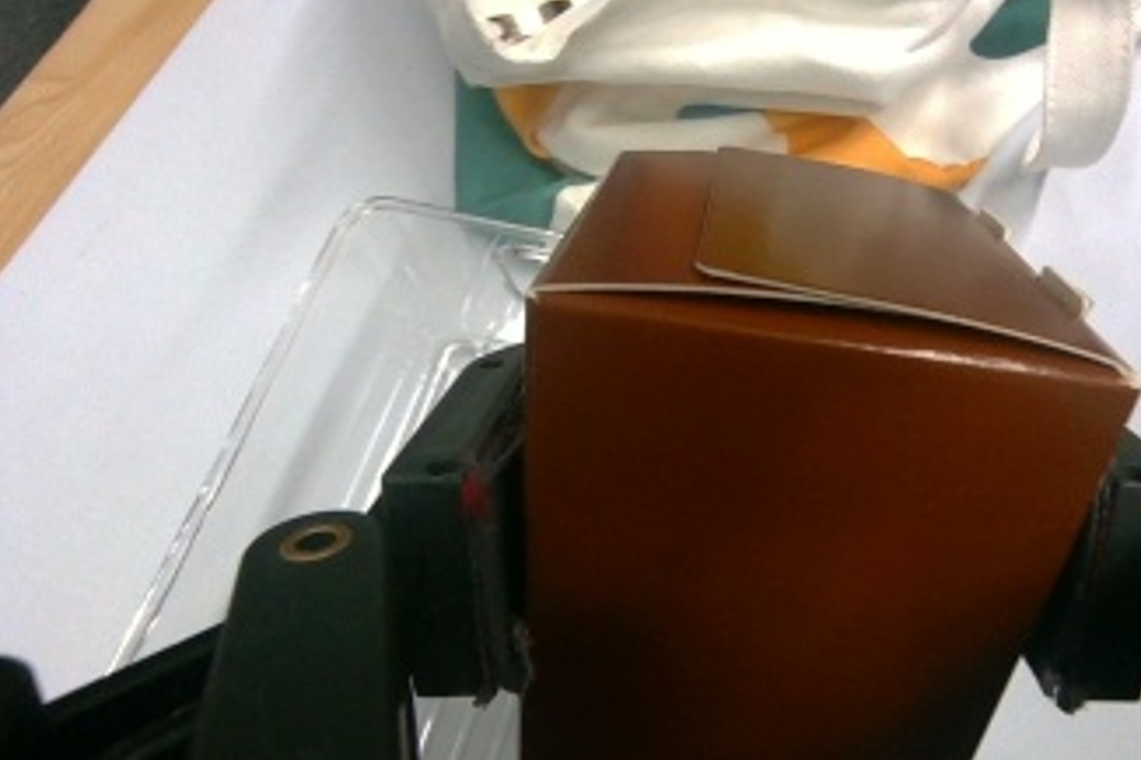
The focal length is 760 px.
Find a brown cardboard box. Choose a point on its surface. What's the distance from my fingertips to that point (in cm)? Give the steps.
Where the fingertips would meet: at (747, 429), depth ≈ 11.4 cm
Brown cardboard box: at (827, 401), depth ≈ 6.8 cm
Forward = object depth - fingertip depth = 6.8 - 11.4 = -4.6 cm
Right of the fingertips ≈ 0.3 cm
Down from the fingertips ≈ -0.6 cm
Straight-line distance = √(forward² + right² + down²) = √((-4.6)² + 0.3² + (-0.6)²) = 4.6 cm
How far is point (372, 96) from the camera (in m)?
0.311
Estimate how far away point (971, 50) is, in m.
0.279
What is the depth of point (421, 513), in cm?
7.3
